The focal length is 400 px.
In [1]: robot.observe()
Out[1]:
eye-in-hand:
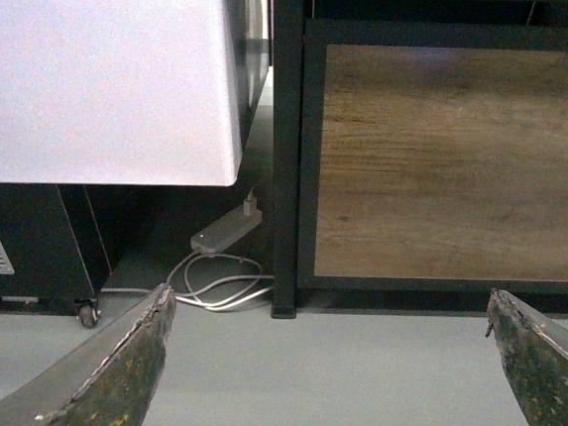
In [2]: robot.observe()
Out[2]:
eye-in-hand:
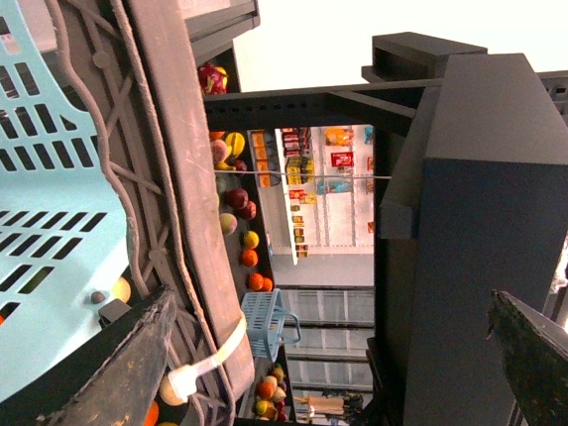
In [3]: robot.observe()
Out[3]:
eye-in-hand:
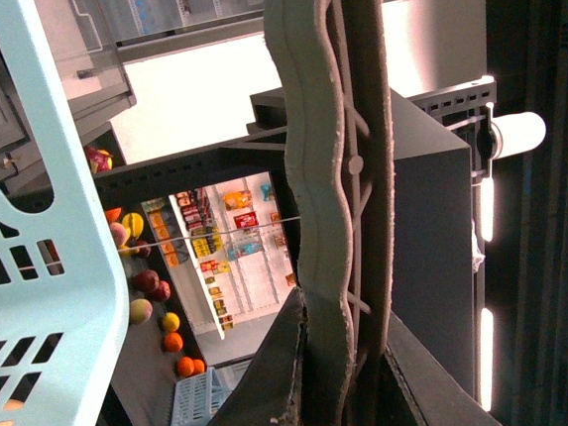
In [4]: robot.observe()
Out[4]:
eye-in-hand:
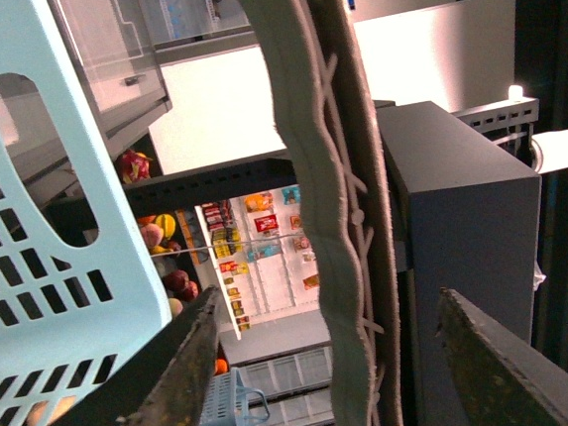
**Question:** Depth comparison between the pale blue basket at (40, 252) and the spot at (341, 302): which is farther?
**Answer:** pale blue basket at (40, 252)

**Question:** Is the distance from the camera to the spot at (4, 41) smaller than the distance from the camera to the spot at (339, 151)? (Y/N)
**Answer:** N

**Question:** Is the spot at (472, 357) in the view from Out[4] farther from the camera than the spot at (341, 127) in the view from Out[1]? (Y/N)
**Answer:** N

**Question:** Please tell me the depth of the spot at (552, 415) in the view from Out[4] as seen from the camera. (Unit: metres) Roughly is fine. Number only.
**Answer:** 0.06

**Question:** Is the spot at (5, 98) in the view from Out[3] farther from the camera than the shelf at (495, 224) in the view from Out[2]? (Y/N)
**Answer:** Y

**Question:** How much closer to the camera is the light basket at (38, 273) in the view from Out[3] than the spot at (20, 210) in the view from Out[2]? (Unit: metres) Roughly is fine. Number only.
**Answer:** 0.06

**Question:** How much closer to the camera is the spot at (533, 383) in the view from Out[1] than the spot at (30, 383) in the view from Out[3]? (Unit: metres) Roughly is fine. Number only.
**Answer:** 0.14

